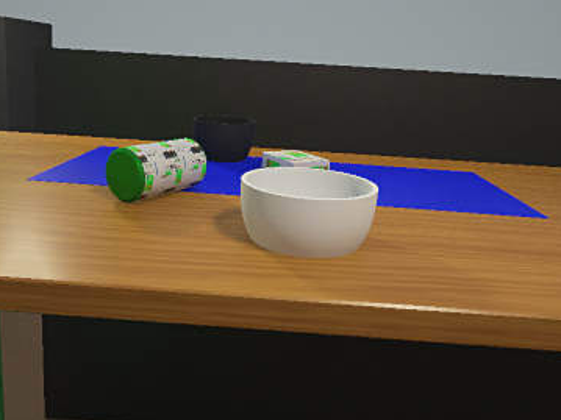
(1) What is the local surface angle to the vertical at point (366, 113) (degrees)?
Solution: 0°
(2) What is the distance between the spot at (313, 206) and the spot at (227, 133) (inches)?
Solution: 16.8 in
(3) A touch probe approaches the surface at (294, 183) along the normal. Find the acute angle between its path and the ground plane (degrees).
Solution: 4°
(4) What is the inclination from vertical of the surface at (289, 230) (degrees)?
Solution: 10°
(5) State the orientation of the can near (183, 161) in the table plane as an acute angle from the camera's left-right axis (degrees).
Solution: 60°
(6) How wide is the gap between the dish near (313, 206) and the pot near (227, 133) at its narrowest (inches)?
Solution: 11.5 in
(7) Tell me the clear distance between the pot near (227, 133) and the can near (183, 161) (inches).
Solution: 6.0 in
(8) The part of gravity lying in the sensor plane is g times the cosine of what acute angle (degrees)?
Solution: 16°
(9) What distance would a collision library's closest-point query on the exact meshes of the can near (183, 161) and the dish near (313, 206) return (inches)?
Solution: 4.7 in
